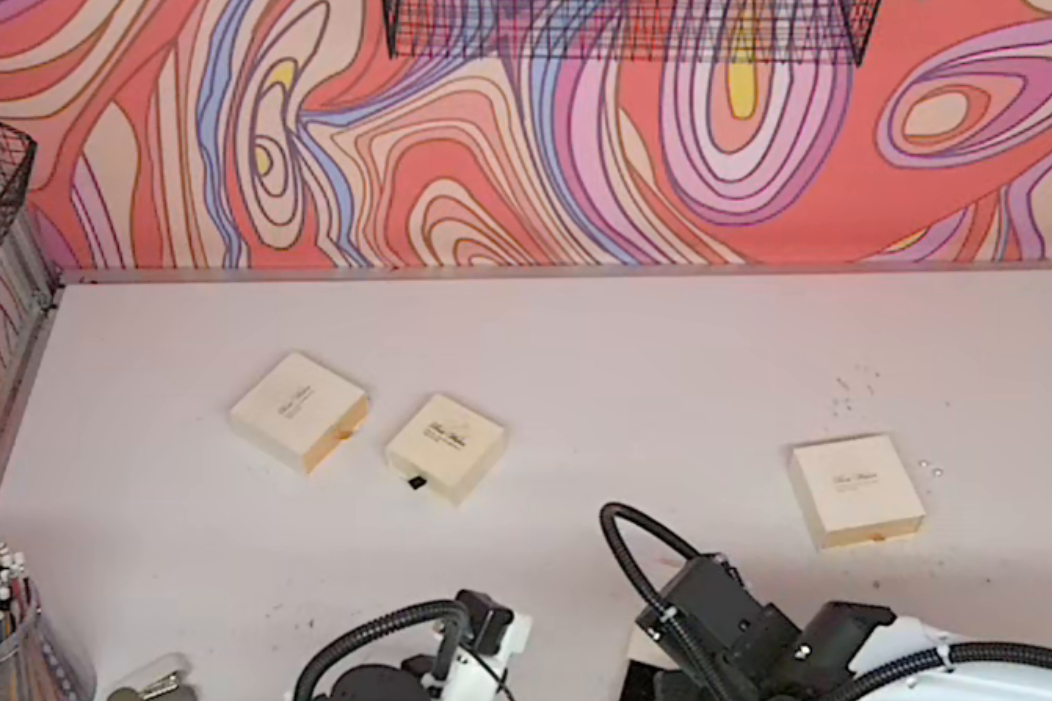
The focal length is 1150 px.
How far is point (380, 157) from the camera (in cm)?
115.4
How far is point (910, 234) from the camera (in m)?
1.241
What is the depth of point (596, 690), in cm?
91.8
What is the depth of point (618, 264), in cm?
126.2
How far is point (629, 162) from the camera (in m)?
1.164
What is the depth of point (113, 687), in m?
0.908
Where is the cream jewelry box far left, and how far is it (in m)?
(303, 408), 1.065 m
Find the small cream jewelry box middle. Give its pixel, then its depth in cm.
(444, 446), 104.3 cm
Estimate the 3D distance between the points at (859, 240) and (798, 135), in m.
0.160
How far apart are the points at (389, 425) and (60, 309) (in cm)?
40.5
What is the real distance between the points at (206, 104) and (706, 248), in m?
0.534
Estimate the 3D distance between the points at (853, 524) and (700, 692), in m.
0.266
